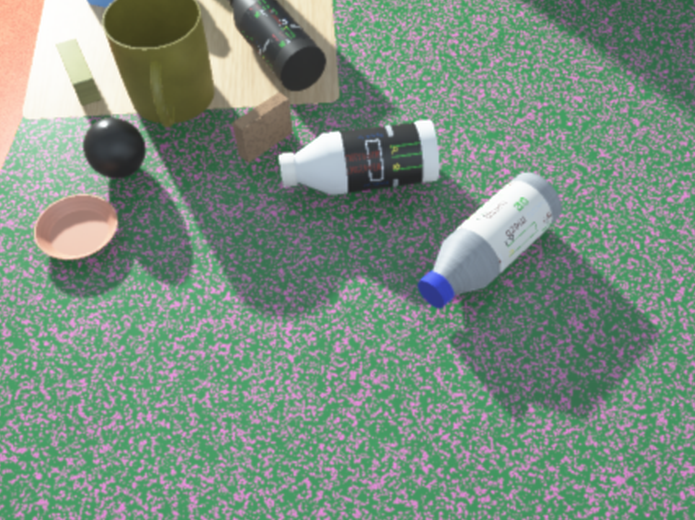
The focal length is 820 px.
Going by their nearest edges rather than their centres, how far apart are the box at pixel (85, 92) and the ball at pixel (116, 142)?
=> 3 inches
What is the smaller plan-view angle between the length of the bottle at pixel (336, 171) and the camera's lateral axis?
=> 9 degrees
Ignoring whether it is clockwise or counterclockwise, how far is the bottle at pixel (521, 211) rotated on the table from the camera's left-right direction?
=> 45 degrees
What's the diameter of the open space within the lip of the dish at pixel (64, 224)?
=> 3 inches
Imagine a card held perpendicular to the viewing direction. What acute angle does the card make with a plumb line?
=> 54 degrees
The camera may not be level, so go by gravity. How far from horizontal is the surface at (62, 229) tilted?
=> 1 degree
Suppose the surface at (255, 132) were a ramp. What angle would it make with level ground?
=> 89 degrees
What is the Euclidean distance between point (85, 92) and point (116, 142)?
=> 5 inches
